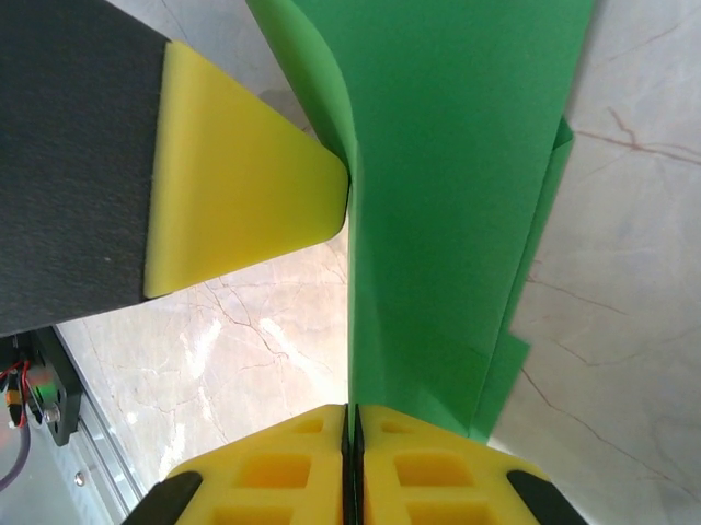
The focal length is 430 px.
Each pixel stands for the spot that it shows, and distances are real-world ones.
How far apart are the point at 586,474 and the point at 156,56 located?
0.341 feet

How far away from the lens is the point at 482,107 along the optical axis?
0.082 metres

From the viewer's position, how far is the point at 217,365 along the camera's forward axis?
169 mm

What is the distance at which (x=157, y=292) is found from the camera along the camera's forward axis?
0.061 metres

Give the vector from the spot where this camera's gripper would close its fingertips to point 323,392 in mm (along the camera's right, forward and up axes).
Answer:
(-8, 38, -4)

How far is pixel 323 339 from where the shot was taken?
0.127 meters

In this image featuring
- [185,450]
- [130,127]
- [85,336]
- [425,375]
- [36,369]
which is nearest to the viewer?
[130,127]

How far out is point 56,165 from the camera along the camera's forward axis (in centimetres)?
5.6

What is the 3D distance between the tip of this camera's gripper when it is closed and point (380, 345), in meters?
0.020

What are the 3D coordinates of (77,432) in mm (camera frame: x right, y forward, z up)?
(-194, 308, -122)

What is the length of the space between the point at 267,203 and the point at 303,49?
0.057 meters

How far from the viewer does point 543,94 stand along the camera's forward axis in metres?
0.077

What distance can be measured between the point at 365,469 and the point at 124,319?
0.646 ft

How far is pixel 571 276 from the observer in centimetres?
8.1

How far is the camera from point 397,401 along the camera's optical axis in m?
0.104

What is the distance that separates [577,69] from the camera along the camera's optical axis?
0.246ft

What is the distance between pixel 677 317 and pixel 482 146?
0.045 metres

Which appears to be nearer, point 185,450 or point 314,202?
point 314,202

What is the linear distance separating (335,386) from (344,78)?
8.4 cm

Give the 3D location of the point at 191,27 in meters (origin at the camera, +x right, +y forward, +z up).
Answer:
(-0.053, 0.147, 0.081)

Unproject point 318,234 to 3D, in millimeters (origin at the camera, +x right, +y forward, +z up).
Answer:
(-5, 81, 6)

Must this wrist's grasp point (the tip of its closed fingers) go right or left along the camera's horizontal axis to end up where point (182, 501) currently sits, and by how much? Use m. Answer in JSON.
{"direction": "left", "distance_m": 0.023}

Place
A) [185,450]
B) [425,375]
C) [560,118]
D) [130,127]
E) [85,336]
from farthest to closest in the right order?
1. [85,336]
2. [185,450]
3. [425,375]
4. [560,118]
5. [130,127]

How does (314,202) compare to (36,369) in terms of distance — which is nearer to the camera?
(314,202)

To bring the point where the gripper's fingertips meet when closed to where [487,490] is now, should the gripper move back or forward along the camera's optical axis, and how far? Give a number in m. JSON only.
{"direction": "back", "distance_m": 0.034}

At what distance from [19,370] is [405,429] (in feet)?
1.197

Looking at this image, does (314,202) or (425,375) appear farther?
(425,375)
